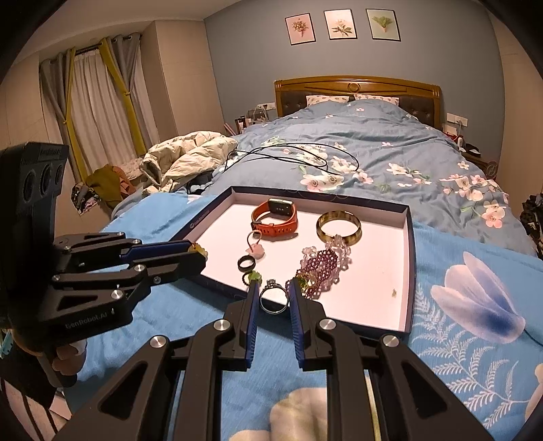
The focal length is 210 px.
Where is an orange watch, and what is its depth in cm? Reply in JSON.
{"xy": [281, 207], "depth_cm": 31.1}
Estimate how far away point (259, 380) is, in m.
0.145
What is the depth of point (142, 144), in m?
2.027
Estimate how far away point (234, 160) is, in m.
0.988
